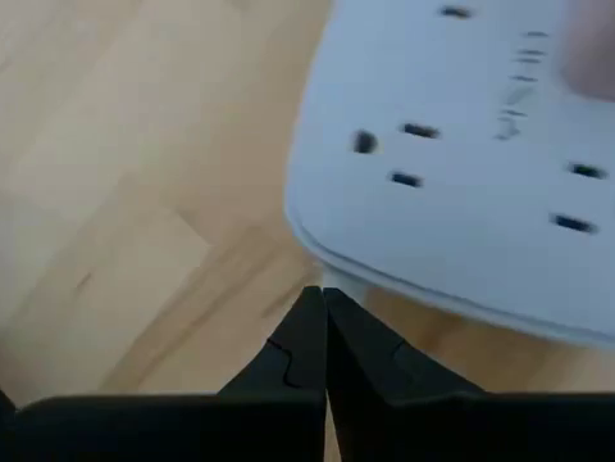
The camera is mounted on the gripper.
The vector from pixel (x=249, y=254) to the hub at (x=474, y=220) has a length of 3.0 inches.
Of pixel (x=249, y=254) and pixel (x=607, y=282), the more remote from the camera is pixel (x=249, y=254).
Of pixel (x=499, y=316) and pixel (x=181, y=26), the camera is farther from pixel (x=181, y=26).
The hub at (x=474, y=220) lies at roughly 4.2 inches from the camera.
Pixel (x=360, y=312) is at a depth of 3.5 inches.
